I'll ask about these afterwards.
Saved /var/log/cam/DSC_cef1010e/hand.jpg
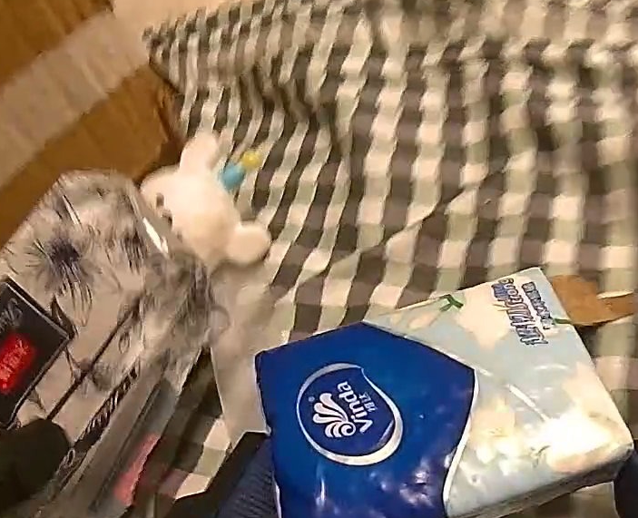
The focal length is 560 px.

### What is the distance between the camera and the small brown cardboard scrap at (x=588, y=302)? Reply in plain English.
It's roughly 0.147 m from the lens.

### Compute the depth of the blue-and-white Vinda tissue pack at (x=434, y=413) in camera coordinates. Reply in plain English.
0.102 m, roughly.

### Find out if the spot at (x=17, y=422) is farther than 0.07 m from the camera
Yes.

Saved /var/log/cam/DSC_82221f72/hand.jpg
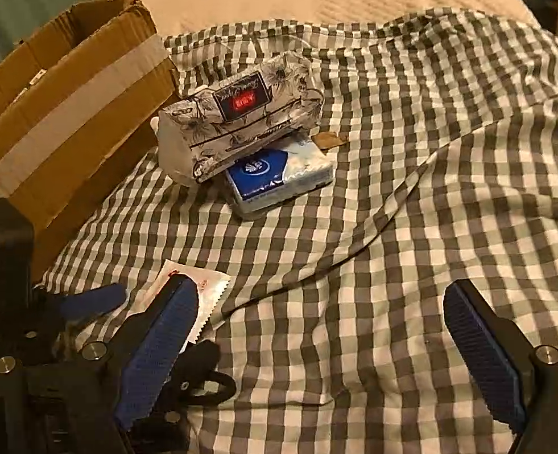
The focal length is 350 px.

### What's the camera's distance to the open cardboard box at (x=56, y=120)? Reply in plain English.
Approximately 0.246 m.

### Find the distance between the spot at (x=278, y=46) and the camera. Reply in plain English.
0.359 m, roughly.

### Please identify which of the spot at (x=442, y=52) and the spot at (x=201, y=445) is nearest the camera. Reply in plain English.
The spot at (x=201, y=445) is closest.

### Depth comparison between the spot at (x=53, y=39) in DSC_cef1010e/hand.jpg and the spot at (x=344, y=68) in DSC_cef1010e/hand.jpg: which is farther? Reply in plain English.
The spot at (x=344, y=68) in DSC_cef1010e/hand.jpg lies farther out.

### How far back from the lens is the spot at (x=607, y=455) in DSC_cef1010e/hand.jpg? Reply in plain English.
Looks like 0.091 m.

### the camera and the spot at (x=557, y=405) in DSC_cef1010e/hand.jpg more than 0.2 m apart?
No.

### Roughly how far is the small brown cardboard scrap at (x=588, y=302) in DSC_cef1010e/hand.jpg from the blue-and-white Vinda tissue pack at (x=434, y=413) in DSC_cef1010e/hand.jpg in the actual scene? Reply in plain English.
Approximately 0.073 m.

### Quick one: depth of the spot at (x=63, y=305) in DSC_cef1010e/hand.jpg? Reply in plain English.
Close to 0.139 m.

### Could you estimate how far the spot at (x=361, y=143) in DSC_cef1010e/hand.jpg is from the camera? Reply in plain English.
The spot at (x=361, y=143) in DSC_cef1010e/hand.jpg sits about 0.222 m away.

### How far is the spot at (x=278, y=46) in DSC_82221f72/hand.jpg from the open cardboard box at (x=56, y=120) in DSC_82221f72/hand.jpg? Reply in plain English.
About 0.250 m apart.

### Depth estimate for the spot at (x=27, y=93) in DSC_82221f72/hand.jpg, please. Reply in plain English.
0.215 m or so.

